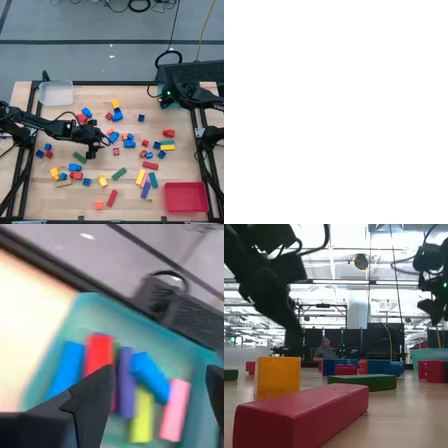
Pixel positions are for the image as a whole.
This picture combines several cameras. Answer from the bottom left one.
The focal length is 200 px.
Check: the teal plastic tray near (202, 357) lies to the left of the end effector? No
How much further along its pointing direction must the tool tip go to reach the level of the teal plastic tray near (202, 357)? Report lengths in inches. ~5.3 inches
